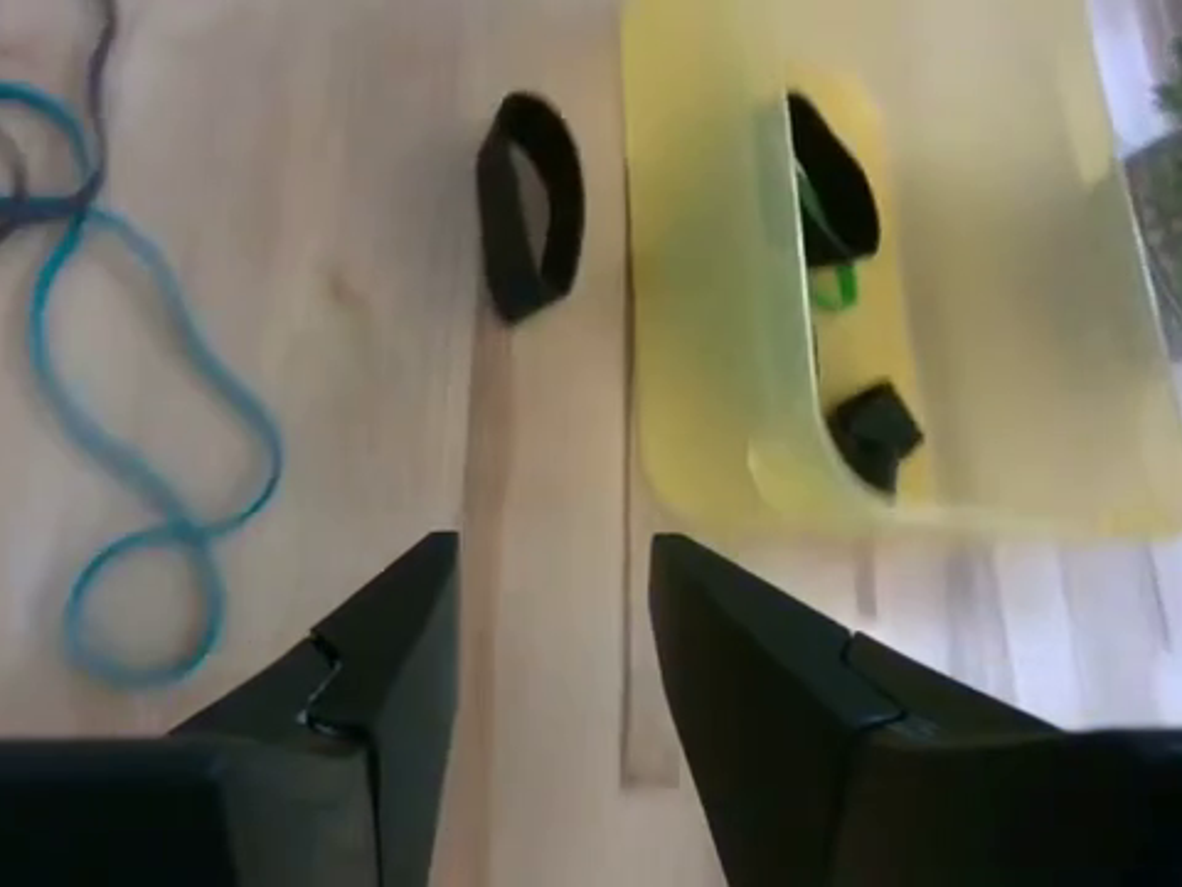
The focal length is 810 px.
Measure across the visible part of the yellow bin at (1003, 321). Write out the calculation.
Actual size ≈ 13.5 cm
Opposite edges: (634, 268), (1143, 268)
Size in the image = 1143 - 634 = 509 px
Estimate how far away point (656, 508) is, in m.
0.21
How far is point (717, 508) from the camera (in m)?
0.19
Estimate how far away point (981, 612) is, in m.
0.25
